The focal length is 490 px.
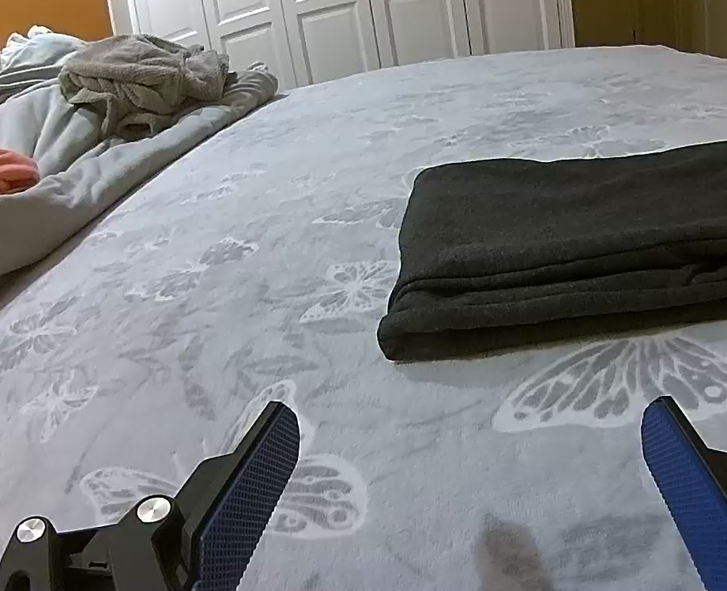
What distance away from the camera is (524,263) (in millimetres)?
216

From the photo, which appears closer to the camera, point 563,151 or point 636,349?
point 636,349

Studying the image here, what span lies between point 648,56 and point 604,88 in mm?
522

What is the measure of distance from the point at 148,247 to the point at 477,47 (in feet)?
6.397

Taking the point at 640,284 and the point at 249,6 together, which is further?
the point at 249,6

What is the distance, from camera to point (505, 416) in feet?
0.622

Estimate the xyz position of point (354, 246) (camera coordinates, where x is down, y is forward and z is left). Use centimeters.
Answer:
(-3.7, 36.6, 0.7)

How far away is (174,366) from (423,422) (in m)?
0.164

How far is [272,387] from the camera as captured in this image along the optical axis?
0.803 ft

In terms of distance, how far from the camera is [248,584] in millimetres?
151

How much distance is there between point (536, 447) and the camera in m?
0.171

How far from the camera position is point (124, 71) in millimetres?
1074

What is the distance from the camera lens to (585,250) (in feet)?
0.681

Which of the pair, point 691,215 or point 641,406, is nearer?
point 641,406

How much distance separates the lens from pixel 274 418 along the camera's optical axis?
0.356 feet

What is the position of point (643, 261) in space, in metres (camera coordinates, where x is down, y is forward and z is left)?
(-0.015, 0.199, -0.128)

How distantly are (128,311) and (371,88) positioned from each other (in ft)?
3.177

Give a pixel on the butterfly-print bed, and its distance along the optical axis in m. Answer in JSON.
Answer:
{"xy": [152, 346], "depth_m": 0.309}
